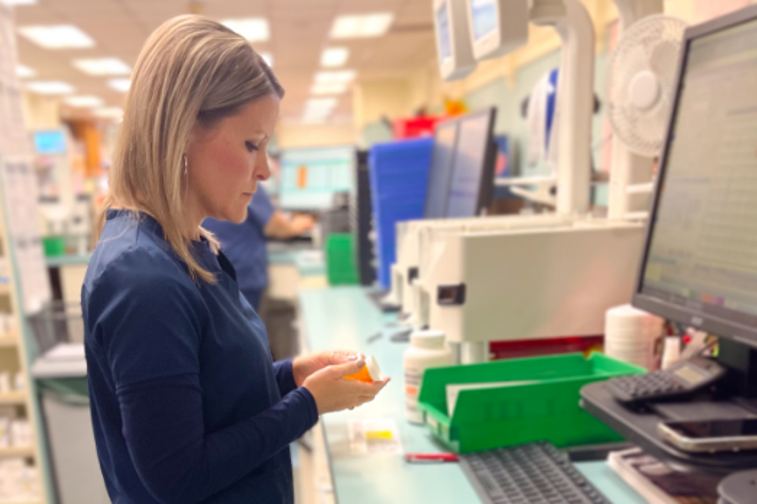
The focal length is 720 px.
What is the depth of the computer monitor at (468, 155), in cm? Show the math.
Edge pixels: (479, 111), (467, 216)
Real size ≈ 29.7 cm
Apparent size = √((479 - 467)² + (216 - 111)²) = 106 px
Depth = focal length × real size / apparent size = 720 × 29.7 / 106 = 201.7 cm
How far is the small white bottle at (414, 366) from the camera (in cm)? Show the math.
Edge pixels: (415, 330), (421, 424)
Real size ≈ 18.2 cm
Apparent size = √((421 - 415)² + (424 - 330)²) = 94 px
Depth = focal length × real size / apparent size = 720 × 18.2 / 94 = 139.4 cm
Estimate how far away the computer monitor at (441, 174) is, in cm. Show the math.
Edge pixels: (447, 119), (434, 218)
Real size ≈ 33.2 cm
Apparent size = √((447 - 434)² + (218 - 119)²) = 100 px
Depth = focal length × real size / apparent size = 720 × 33.2 / 100 = 239.0 cm
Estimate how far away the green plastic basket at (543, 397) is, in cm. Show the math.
Edge pixels: (419, 388), (641, 371)
Real size ≈ 36.2 cm
Apparent size = √((641 - 419)² + (388 - 371)²) = 223 px
Depth = focal length × real size / apparent size = 720 × 36.2 / 223 = 116.9 cm
